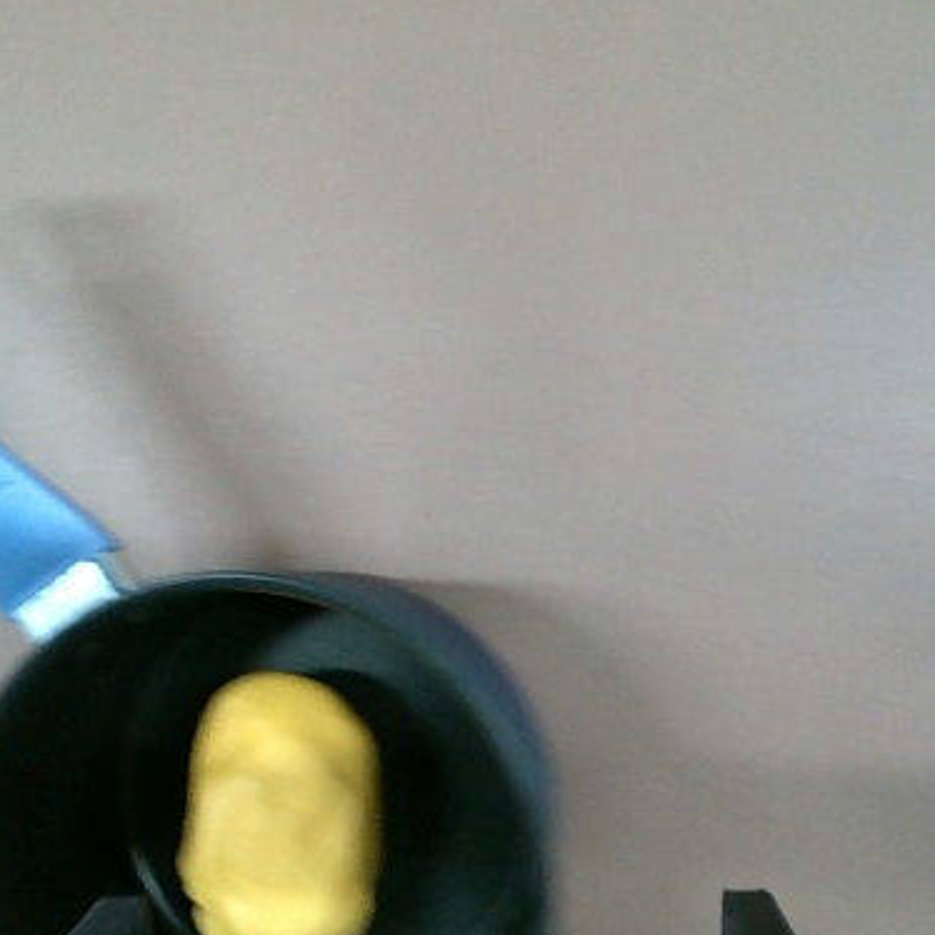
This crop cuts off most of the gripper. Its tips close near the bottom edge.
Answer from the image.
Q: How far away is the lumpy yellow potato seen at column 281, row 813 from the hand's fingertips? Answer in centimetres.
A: 12.8 centimetres
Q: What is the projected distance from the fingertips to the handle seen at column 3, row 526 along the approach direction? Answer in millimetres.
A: 96 millimetres
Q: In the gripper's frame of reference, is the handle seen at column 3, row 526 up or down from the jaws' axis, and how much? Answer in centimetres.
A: up: 5.7 centimetres
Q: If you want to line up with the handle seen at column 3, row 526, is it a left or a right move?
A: left
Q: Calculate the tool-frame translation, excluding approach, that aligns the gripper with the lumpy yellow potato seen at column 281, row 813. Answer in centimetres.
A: left: 5.2 centimetres; down: 2.8 centimetres
